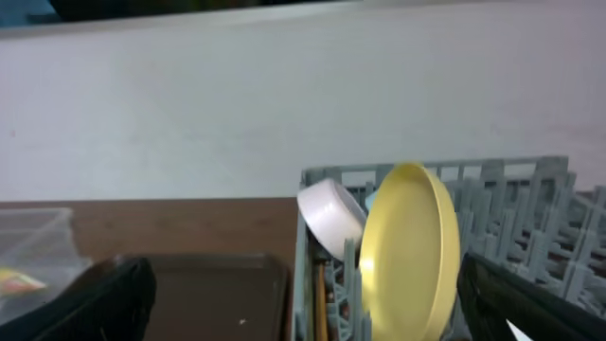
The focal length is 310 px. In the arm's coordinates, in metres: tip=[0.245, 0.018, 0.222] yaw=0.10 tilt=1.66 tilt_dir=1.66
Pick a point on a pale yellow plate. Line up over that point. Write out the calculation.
Pale yellow plate: at (409, 252)
Where the gripper would land: below the image
Gap right in the image: about 0.099 m
Gap up in the image: about 0.188 m
Image right, in the arm's axes = (cos(yaw), sin(yaw)) = (cos(0.10), sin(0.10)) = (0.995, 0.100)
Image up, in the arm's axes = (-sin(yaw), cos(yaw)) = (-0.100, 0.995)
Move = gap right * image right + gap up * image up = 0.099 * (0.995, 0.100) + 0.188 * (-0.100, 0.995) = (0.080, 0.197) m
Goal = tip + move = (0.245, 0.018) + (0.080, 0.197) = (0.325, 0.215) m
Length of the move = sqrt(0.080^2 + 0.197^2) = 0.213 m
Already lined up (within 0.02 m)? 0.213 >= 0.02, so no
